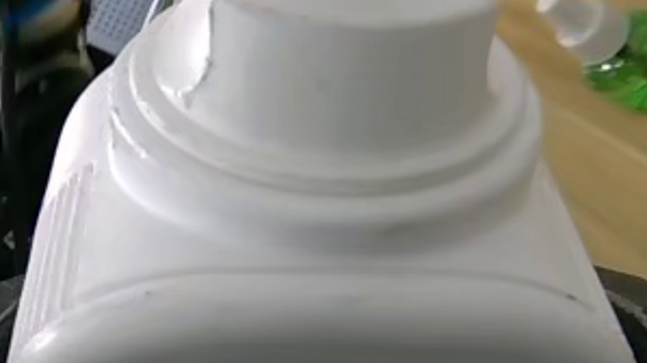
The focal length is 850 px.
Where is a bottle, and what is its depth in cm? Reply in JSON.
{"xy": [639, 63], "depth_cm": 42.2}
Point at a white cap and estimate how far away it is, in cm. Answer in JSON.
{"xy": [591, 27], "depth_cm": 41.4}
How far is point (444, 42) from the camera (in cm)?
6.2
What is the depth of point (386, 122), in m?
0.064
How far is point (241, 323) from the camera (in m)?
0.062
